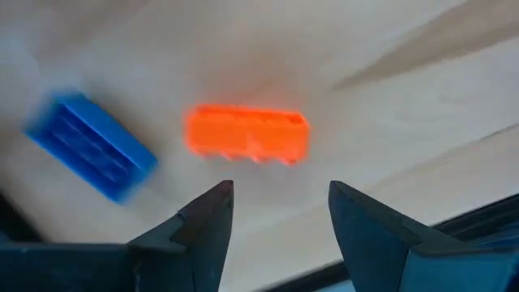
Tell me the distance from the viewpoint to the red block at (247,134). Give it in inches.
Around 5.2 in.

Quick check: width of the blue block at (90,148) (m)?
0.038 m wide.

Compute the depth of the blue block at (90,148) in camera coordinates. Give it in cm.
The camera is 15.3 cm from the blue block at (90,148).

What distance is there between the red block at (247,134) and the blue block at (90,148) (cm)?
roughly 9.6 cm

